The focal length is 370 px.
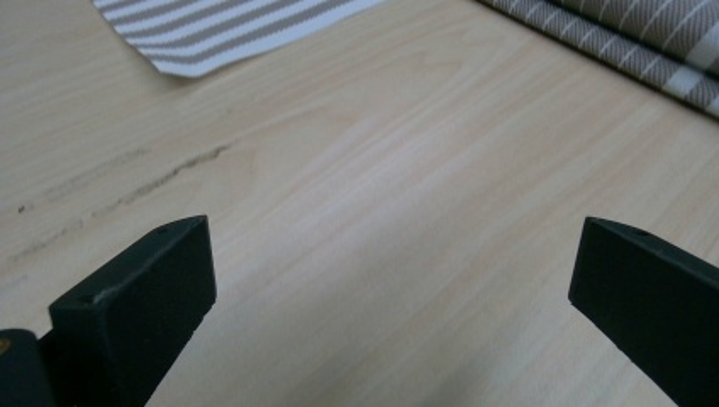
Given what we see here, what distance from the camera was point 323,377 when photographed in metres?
0.130

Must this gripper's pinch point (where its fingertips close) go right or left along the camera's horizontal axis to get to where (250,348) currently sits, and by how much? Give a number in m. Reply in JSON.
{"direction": "left", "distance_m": 0.050}

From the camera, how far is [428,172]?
17.9 centimetres

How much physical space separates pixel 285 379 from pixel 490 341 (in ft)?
0.250

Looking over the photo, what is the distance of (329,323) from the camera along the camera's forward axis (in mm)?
140

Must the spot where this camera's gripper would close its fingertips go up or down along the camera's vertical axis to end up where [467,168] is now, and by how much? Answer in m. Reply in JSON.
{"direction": "up", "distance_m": 0.025}

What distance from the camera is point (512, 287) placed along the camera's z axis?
14.8 centimetres

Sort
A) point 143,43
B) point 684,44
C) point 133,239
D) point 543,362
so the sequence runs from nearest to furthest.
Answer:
point 543,362
point 133,239
point 684,44
point 143,43

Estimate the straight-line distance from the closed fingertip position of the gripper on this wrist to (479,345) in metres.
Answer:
0.061

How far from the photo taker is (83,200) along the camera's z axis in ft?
0.556

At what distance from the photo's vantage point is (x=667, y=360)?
0.069m

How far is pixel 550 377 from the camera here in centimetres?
13.0

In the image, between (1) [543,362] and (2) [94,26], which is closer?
(1) [543,362]

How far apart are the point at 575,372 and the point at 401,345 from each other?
6.3 cm

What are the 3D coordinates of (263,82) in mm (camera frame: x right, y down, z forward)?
(-56, -71, 213)

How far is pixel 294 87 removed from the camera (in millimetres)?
211

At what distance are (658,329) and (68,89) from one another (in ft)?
0.917

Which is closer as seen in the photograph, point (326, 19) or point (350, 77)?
point (350, 77)

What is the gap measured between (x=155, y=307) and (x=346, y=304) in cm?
8.7

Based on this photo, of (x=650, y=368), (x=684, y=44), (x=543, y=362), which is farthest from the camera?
(x=684, y=44)

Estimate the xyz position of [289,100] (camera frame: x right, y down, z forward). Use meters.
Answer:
(-0.039, -0.057, 0.205)

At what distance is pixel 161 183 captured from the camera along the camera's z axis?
17.5cm

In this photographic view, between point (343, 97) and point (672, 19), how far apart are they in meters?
0.180

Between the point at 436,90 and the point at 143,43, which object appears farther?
the point at 143,43

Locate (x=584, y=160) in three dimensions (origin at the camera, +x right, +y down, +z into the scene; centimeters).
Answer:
(11.2, -2.2, 18.3)

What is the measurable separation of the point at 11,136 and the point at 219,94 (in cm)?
10.7

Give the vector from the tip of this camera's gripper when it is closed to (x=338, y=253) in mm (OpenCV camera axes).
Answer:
(-19, 14, 42)
